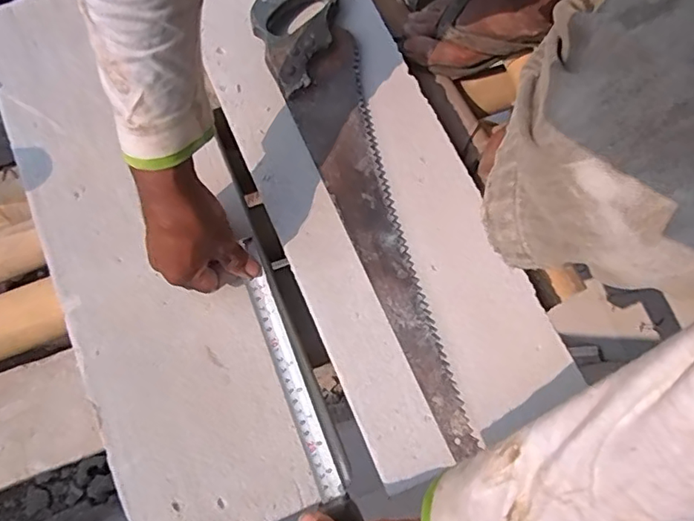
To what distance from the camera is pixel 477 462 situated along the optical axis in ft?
1.22

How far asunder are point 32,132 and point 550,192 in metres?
0.55

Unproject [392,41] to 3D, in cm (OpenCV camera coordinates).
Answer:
(5.0, -24.0, 57.9)

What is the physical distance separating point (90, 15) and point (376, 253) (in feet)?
0.99

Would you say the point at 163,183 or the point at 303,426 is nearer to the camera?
the point at 163,183

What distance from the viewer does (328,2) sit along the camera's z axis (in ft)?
1.84

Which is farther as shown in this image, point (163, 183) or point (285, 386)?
point (285, 386)

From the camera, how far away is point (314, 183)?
537 mm

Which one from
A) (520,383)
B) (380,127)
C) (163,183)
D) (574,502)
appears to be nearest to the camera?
(574,502)

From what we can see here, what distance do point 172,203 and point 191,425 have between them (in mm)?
219

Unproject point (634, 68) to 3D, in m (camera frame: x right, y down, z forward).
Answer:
(0.089, -0.059, 0.163)

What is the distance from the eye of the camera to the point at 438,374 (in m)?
0.49

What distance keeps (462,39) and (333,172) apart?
218mm

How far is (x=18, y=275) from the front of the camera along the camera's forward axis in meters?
0.64

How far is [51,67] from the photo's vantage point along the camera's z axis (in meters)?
0.57

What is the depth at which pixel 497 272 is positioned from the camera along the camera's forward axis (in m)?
0.51

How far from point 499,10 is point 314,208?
0.28m

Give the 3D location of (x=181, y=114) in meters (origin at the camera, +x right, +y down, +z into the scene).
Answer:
(-0.119, -0.105, 0.382)

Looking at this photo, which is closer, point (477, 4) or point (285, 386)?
point (285, 386)

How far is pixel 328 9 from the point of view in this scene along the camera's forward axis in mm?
561

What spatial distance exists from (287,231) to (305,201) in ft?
0.11

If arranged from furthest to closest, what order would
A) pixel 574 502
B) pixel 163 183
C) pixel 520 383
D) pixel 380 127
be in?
1. pixel 380 127
2. pixel 520 383
3. pixel 163 183
4. pixel 574 502

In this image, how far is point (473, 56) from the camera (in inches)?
23.69
